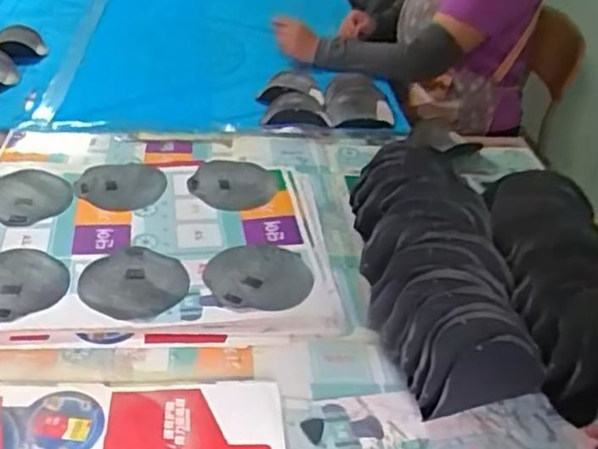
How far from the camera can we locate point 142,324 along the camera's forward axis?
0.836 m

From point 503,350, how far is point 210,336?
35.0 centimetres

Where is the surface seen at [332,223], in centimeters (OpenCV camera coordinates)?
(5.3, -0.1, 110.8)

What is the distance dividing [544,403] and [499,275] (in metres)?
0.165

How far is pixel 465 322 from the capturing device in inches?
30.87

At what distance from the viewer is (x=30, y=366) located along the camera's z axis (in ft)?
2.502

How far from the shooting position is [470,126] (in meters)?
1.873

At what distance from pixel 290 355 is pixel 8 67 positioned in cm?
103.2

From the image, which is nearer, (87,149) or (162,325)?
(162,325)

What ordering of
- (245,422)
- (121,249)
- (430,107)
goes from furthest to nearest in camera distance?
(430,107) → (121,249) → (245,422)

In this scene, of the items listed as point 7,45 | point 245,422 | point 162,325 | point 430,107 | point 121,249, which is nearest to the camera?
point 245,422

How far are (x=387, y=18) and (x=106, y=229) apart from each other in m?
1.316

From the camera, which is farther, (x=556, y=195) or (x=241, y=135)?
(x=241, y=135)

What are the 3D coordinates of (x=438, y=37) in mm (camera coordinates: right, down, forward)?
(334, -454, 1689)

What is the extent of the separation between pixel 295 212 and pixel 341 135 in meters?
0.362

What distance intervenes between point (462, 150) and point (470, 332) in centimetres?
67.3

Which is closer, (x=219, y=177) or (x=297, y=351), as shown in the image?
(x=297, y=351)

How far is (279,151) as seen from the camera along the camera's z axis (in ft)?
4.299

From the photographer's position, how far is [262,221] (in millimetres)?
1046

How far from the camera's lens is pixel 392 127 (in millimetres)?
1399

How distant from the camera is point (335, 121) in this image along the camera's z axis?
145.9 centimetres

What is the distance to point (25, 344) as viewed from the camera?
79.3 cm

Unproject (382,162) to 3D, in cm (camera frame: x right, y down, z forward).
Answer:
(13.1, -9.8, 108.8)
